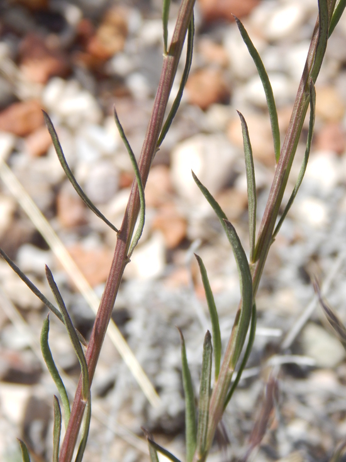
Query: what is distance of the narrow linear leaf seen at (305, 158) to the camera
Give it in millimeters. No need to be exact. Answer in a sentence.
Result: Measured from the camera, the narrow linear leaf seen at (305, 158) is 88 mm away.
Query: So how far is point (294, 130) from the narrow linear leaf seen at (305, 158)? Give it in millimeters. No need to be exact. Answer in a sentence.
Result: The distance of point (294, 130) from the narrow linear leaf seen at (305, 158) is about 5 mm.
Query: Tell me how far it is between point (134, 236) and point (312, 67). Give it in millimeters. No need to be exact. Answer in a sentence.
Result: A straight line from point (134, 236) to point (312, 67) would be 31 mm long.
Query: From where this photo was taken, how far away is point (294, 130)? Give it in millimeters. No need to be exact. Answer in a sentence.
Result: Seen from the camera, point (294, 130) lies at a depth of 85 mm.
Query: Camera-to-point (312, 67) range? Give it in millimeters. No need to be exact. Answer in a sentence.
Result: From the viewpoint of this photo, point (312, 67) is 84 mm away.
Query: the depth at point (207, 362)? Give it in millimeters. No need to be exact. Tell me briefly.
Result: The distance between the lens and point (207, 362) is 91 mm.
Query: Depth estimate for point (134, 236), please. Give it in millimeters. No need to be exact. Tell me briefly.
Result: The photo places point (134, 236) at a depth of 87 mm.
